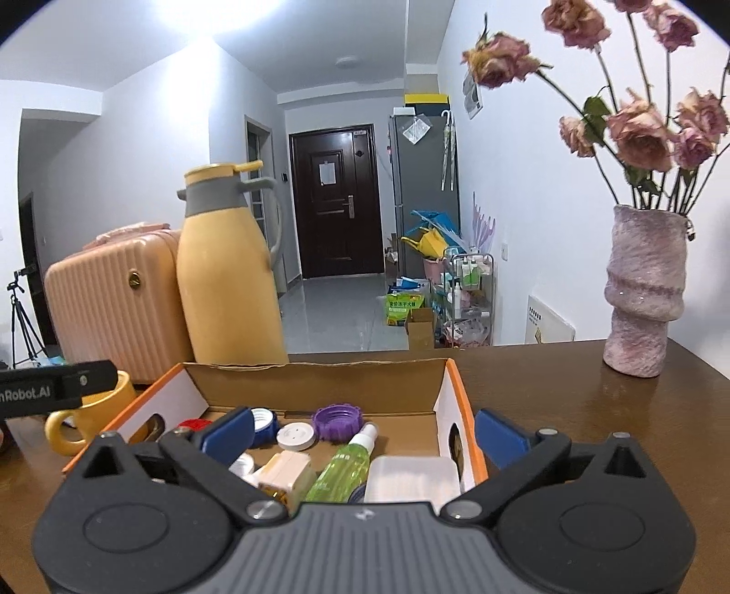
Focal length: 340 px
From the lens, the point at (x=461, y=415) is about 10.5 in away.
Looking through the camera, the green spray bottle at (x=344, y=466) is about 10.4 in away.
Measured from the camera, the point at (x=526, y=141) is 45.3 in away.
